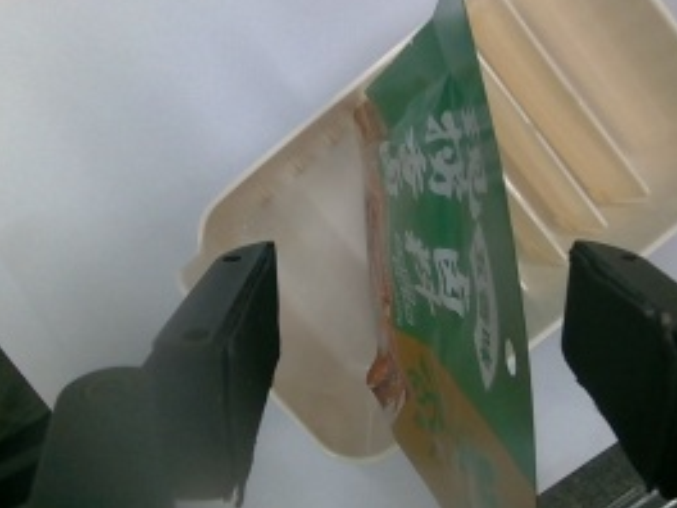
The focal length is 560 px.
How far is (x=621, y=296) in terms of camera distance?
0.080 m

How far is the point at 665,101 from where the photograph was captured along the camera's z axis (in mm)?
259

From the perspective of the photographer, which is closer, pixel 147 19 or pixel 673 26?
pixel 673 26

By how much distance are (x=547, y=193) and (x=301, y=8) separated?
174 mm

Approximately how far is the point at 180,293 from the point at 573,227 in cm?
23.2

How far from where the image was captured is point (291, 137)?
0.911 feet

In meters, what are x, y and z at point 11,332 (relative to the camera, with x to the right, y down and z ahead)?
(-0.201, 0.048, 0.356)

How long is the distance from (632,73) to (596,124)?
0.098ft

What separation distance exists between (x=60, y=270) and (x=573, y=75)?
31.9 centimetres

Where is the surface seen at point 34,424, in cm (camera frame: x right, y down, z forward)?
(-30.1, 17.0, 57.2)

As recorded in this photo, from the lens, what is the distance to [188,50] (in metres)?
0.323

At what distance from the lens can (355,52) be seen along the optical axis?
0.317 metres

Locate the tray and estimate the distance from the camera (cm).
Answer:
[624,83], 27.8 cm

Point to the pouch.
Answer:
(460, 314)

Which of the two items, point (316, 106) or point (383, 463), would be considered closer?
point (316, 106)

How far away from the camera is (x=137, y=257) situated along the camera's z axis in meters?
0.342

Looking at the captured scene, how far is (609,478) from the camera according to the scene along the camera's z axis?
105.6 cm

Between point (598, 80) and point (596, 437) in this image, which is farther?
point (596, 437)

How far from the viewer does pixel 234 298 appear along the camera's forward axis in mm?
82
